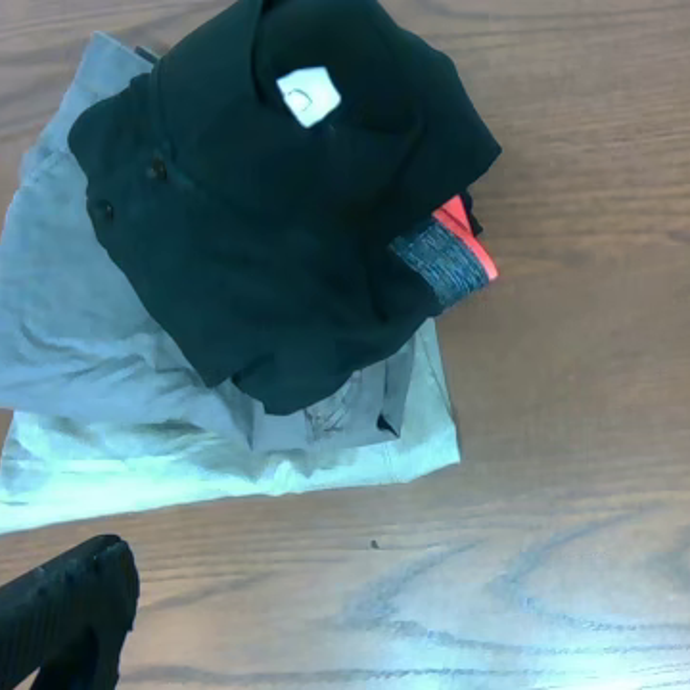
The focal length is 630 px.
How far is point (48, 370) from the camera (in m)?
0.376
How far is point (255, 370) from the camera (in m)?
0.371
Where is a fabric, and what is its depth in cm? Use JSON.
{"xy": [250, 209], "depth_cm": 33.9}
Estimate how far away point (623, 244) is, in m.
0.464
